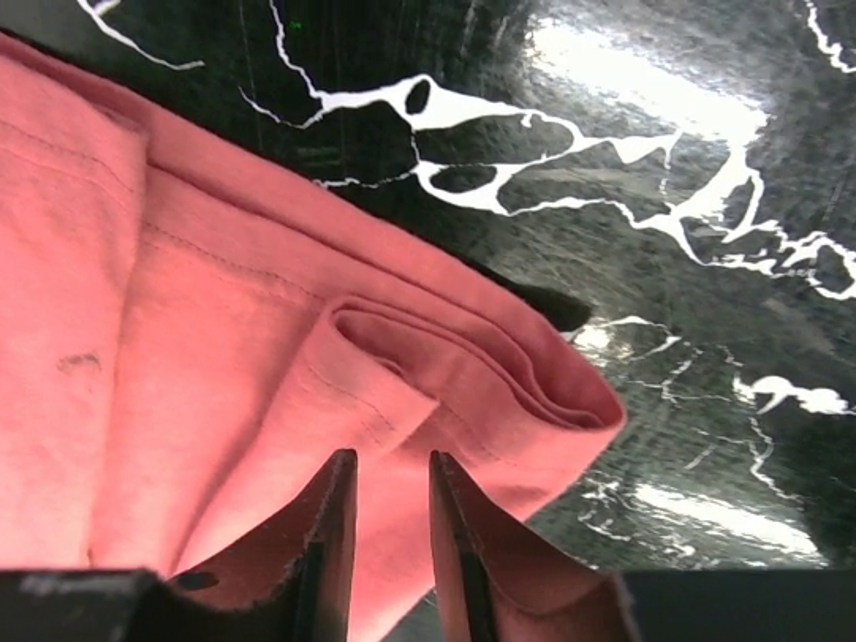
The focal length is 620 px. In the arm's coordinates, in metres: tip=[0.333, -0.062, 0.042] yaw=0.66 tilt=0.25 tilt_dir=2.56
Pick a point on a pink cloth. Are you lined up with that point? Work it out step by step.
Pink cloth: at (144, 324)
Spot straight below the gripper: (396, 426)
Offset right in the image ≈ -0.068 m
Offset up in the image ≈ 0.020 m
Image right, in the arm's axes = (cos(yaw), sin(yaw)) = (cos(0.66), sin(0.66)) = (0.790, 0.613)
Image up, in the arm's axes = (-sin(yaw), cos(yaw)) = (-0.613, 0.790)
Move = offset right · image right + offset up · image up = -0.068 · (0.790, 0.613) + 0.020 · (-0.613, 0.790) = (-0.066, -0.026) m
Goal = tip + move = (0.333, -0.062) + (-0.066, -0.026) = (0.267, -0.088) m
Length of the move = √((-0.066)² + (-0.026)²) = 0.071 m
Lined up (within 0.02 m)? 0.071 ≥ 0.02, so no
